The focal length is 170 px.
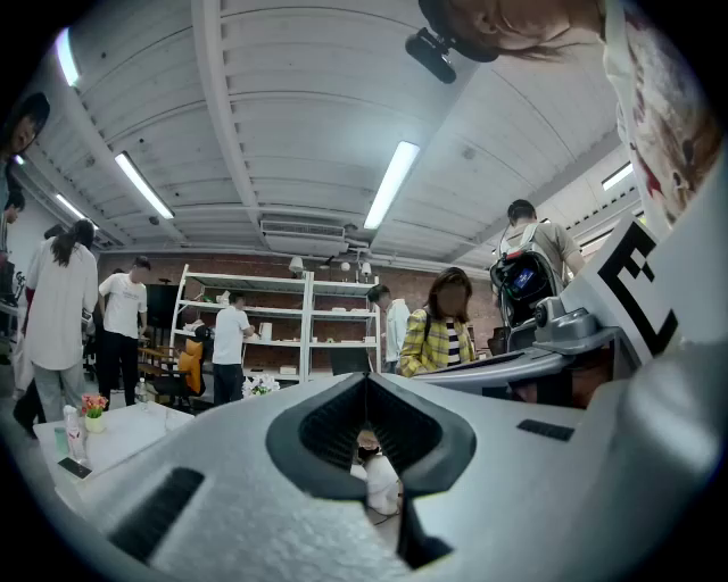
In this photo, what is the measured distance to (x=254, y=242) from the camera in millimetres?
3206

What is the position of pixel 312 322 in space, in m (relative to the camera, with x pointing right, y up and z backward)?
(-0.900, -0.555, -2.857)

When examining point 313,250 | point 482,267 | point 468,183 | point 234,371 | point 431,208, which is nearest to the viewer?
point 234,371

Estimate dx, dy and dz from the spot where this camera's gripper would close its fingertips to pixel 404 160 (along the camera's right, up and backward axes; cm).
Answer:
(36.8, 127.9, -126.7)

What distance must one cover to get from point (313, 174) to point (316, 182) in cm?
13.5

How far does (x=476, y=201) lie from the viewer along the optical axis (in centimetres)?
224.4

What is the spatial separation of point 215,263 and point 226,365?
95.23 inches

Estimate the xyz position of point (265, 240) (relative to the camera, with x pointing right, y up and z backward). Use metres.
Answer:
(-1.861, 0.938, -2.906)

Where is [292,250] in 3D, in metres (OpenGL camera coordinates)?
(-1.349, 0.746, -3.053)

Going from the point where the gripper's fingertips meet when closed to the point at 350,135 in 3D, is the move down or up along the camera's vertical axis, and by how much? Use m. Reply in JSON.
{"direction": "up", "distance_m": 1.667}

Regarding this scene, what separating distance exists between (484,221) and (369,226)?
2177 millimetres

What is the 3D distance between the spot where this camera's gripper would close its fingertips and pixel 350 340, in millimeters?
3053

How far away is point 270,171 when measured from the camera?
1758 millimetres

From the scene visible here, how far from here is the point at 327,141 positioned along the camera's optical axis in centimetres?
148.2

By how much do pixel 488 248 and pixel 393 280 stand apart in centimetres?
248.9

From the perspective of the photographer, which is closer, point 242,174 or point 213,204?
point 242,174

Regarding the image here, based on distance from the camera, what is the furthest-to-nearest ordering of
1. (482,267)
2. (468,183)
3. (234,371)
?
(482,267), (468,183), (234,371)

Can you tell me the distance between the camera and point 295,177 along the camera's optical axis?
1.920m

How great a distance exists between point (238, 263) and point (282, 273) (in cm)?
98.0

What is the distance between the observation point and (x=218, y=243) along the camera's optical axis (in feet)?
9.473

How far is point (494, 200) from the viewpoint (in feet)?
7.080

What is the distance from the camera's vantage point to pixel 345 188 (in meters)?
2.145

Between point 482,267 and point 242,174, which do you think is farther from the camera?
point 482,267

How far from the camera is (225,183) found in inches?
70.66

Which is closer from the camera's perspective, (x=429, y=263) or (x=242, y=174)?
(x=242, y=174)

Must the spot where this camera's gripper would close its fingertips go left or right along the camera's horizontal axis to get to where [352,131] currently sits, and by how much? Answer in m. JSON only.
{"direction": "left", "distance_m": 0.136}

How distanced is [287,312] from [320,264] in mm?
1342
